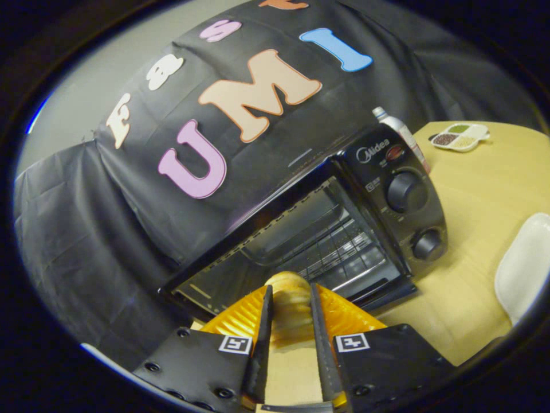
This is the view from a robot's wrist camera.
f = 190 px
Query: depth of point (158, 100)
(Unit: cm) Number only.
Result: 57.0
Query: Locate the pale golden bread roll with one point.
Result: (289, 304)
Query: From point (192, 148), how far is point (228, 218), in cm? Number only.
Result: 34.3
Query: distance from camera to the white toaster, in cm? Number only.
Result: Not in frame.
